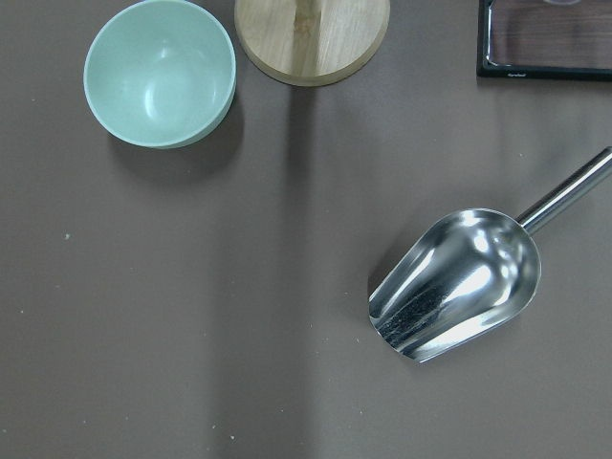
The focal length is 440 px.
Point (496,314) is 29mm above the work surface.
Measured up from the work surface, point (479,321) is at 25mm.
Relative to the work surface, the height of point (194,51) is 18mm.
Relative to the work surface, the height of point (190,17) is 45mm.
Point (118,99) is 30mm above the work surface.
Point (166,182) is 0mm above the work surface.
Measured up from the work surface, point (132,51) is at 31mm.
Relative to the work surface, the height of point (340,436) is 0mm.
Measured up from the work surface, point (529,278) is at 41mm.
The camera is 410mm above the work surface.
